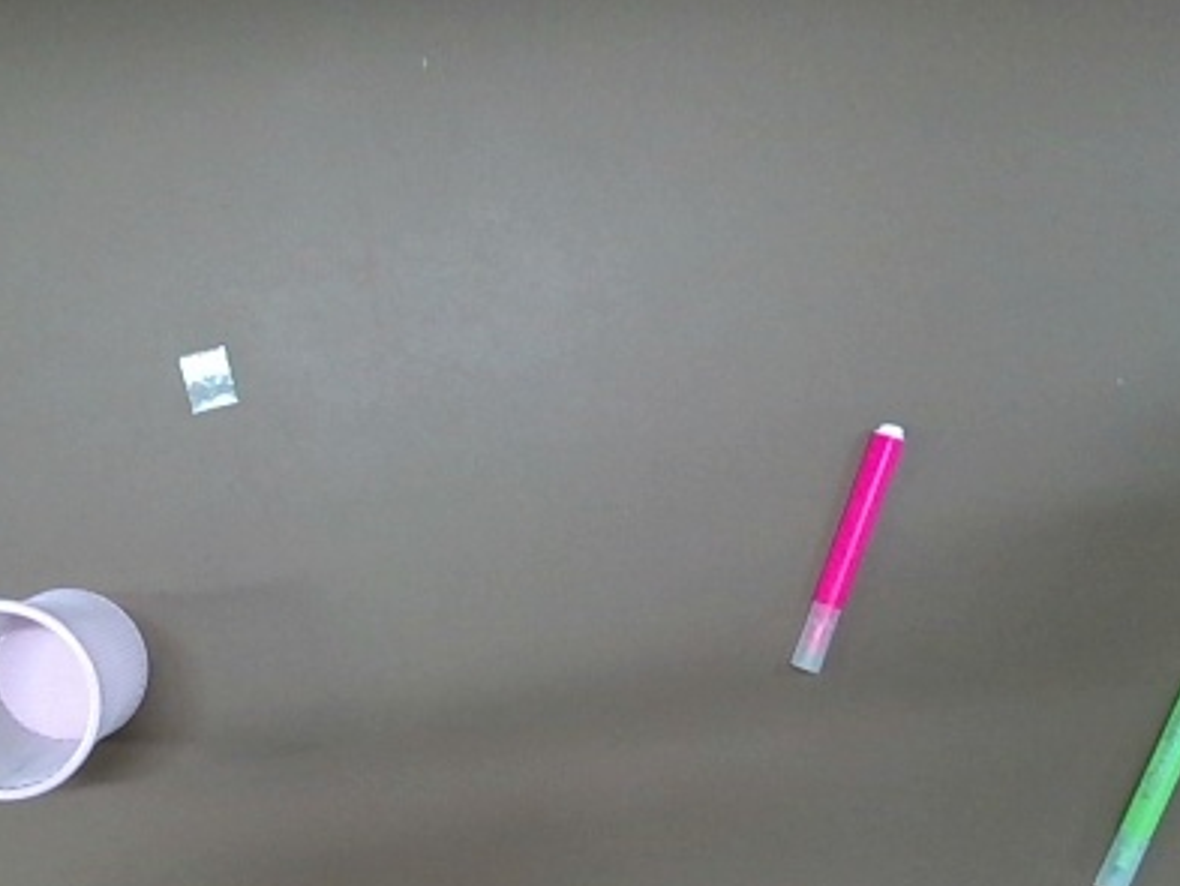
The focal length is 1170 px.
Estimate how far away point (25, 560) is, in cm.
60.0
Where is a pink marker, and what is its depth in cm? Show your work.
Pixel: (887, 443)
Edge pixels: (805, 668), (894, 425)
Apparent span = √((894 − 805)² + (668 − 425)²) = 259 px
Physical span ≈ 13.0 cm
Depth = focal length × physical span / apparent span = 1170 × 13.0 / 259 = 58.7 cm
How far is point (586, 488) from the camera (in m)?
0.59
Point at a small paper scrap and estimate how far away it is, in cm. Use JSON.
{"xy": [205, 367], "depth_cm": 58.9}
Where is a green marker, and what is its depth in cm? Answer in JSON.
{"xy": [1160, 779], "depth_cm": 60.2}
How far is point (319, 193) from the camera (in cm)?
58.0
